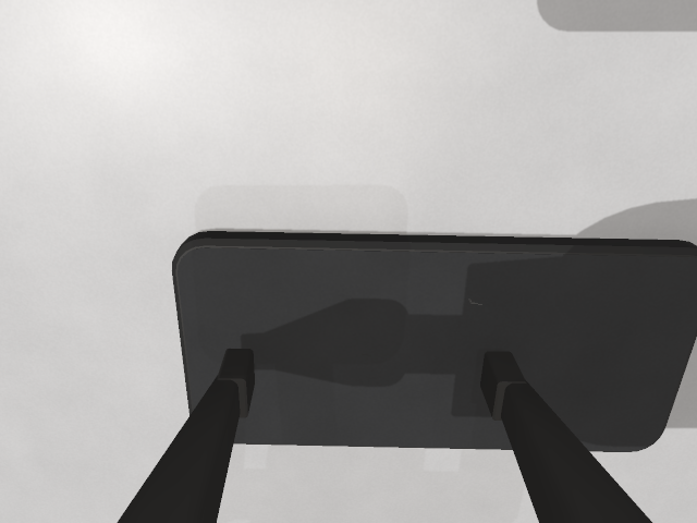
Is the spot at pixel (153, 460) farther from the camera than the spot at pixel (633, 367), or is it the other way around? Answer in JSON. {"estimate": "spot at pixel (153, 460)"}
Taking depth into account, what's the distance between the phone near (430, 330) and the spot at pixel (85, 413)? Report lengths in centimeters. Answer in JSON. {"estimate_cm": 11.4}
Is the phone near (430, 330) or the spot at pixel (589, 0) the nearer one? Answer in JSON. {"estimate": "spot at pixel (589, 0)"}
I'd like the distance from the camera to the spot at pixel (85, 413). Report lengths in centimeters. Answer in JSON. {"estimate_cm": 18.2}
